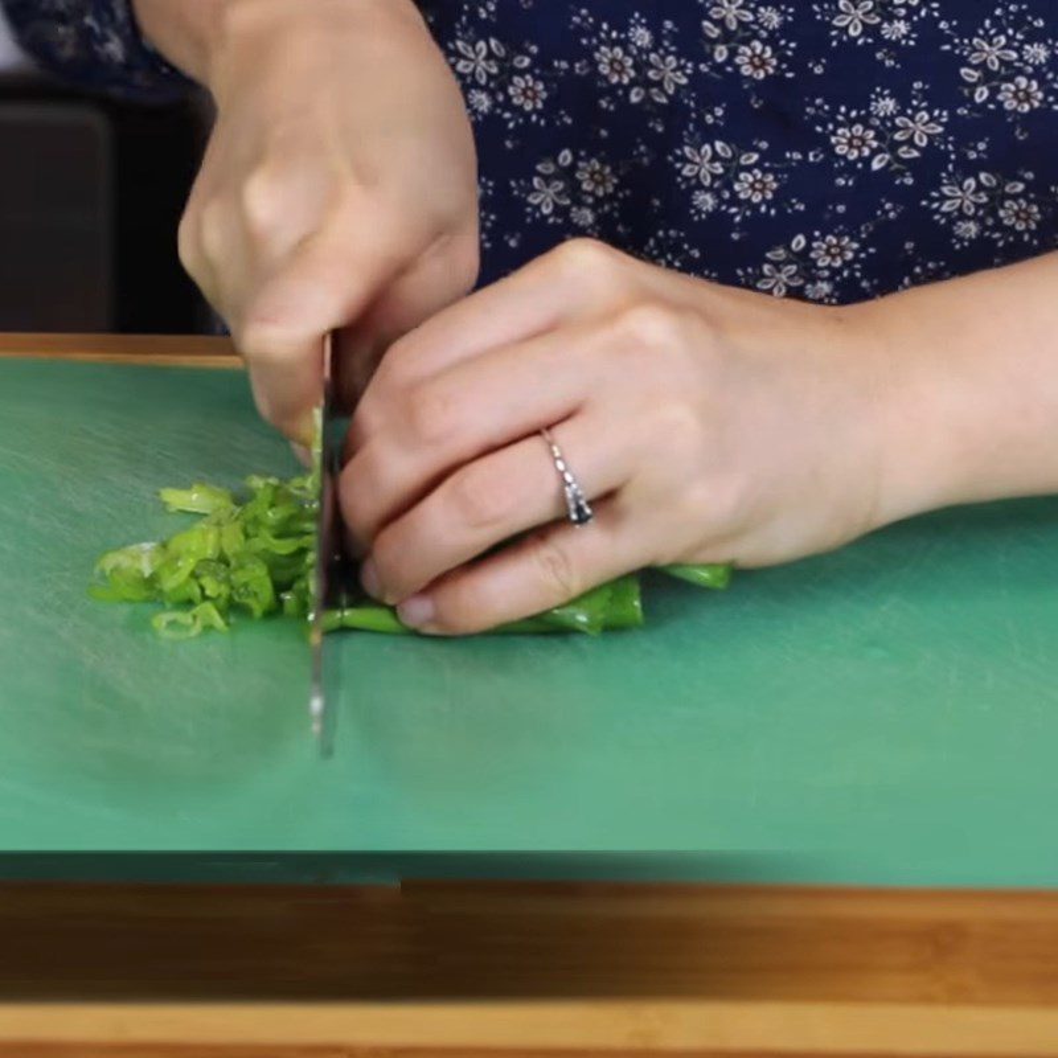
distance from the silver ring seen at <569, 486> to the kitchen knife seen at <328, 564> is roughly 5.5 cm
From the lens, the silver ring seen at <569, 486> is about 66.7 cm away.
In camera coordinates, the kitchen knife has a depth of 67.7 cm.
